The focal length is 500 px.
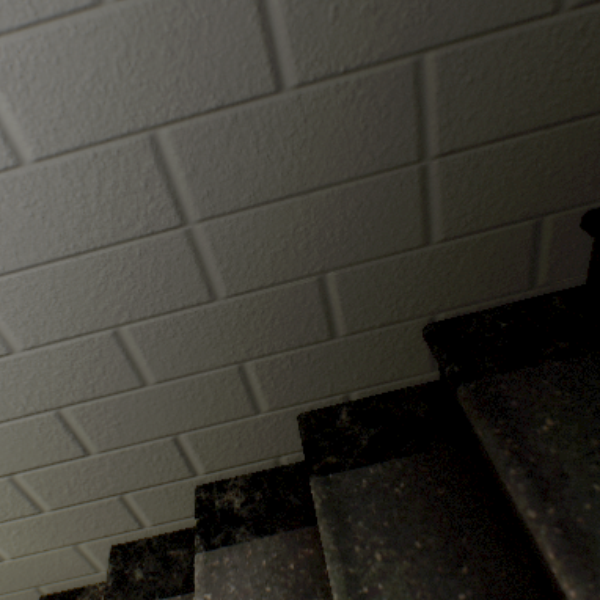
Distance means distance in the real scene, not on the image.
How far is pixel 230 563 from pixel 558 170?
1.01m

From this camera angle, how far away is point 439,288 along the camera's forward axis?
996 mm

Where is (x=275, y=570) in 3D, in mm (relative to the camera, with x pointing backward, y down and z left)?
(-1070, 566, 55)

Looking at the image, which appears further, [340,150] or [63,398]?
[63,398]

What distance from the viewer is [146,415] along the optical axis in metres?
1.08

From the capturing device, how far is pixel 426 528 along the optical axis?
0.91 metres

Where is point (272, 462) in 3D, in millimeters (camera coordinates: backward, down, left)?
(-1247, 398, 72)

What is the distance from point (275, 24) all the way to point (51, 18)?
0.29 metres

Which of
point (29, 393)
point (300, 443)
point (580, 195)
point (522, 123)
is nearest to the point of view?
point (522, 123)

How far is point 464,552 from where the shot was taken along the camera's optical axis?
872mm

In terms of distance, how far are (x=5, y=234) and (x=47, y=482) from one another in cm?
68

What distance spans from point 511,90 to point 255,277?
0.50 metres

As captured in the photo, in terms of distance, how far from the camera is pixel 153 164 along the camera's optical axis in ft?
2.46

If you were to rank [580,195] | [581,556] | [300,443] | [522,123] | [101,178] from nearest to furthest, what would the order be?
[581,556], [101,178], [522,123], [580,195], [300,443]

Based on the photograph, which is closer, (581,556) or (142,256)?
(581,556)

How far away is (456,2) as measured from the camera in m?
0.69

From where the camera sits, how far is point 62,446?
1.10m

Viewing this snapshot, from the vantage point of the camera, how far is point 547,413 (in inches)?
33.2

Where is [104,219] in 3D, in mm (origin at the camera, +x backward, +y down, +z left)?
(-790, -132, 320)

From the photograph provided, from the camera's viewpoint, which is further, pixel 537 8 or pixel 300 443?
pixel 300 443

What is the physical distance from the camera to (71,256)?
0.82 m

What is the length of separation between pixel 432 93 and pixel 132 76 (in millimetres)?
439

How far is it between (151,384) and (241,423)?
0.77 feet
